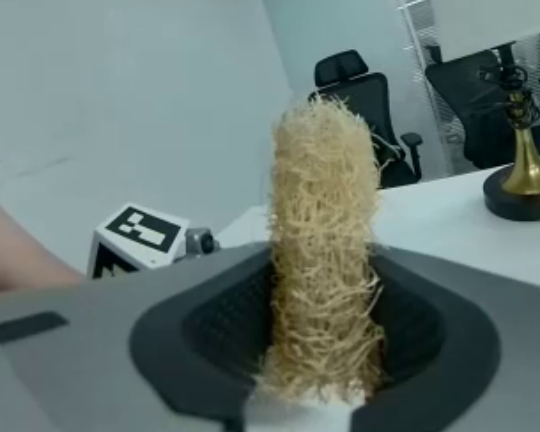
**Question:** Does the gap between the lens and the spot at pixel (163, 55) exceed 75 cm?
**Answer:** Yes

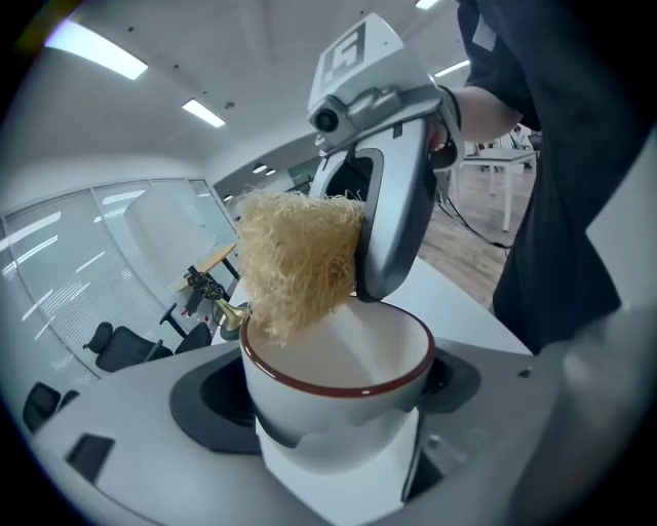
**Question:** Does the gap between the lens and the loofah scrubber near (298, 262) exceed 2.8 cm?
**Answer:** Yes

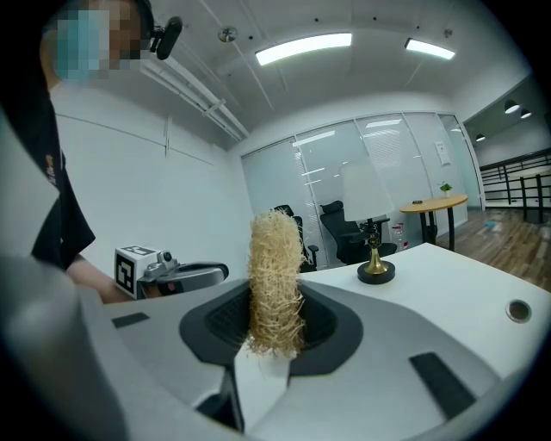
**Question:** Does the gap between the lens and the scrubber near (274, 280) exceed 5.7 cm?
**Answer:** Yes

